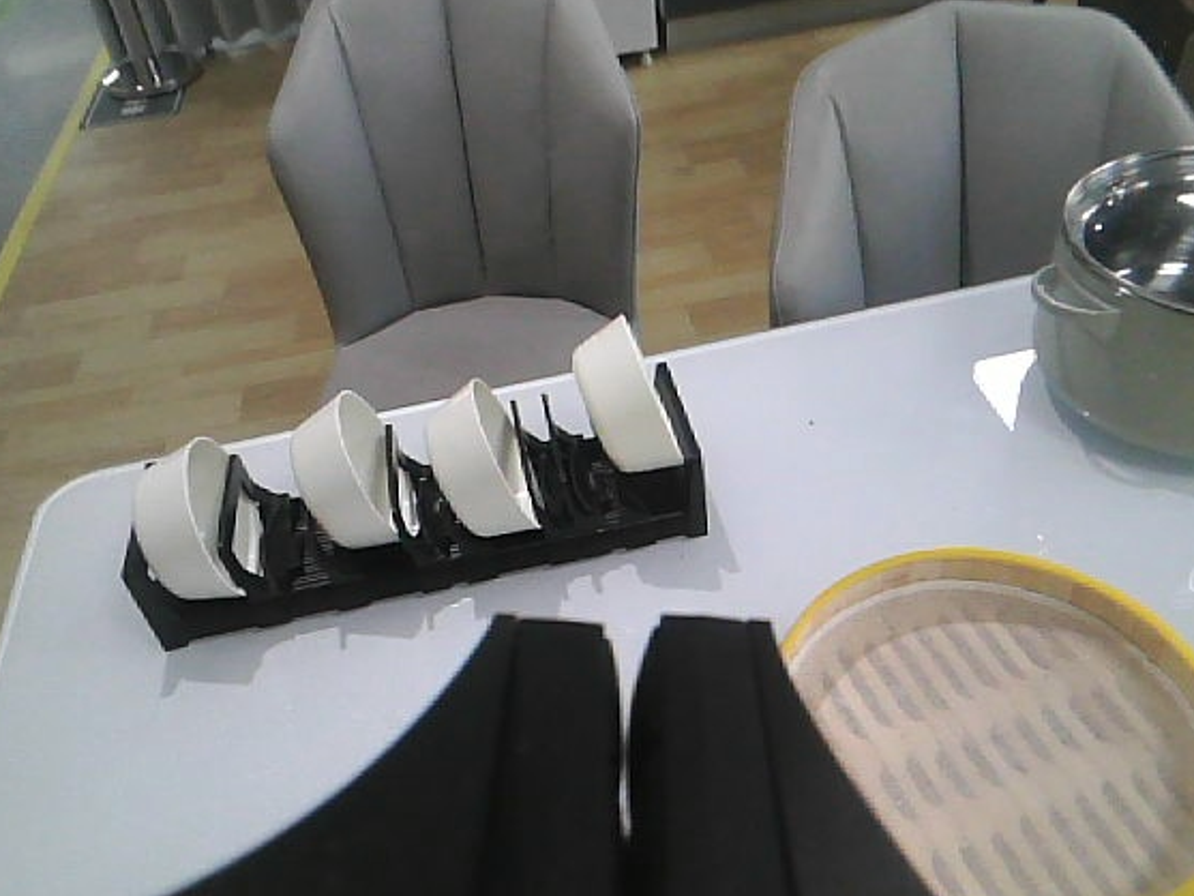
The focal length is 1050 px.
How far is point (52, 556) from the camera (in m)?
0.839
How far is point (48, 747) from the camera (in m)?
0.703
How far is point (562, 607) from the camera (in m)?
0.750
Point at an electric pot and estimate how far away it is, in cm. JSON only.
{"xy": [1175, 288], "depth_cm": 74.1}
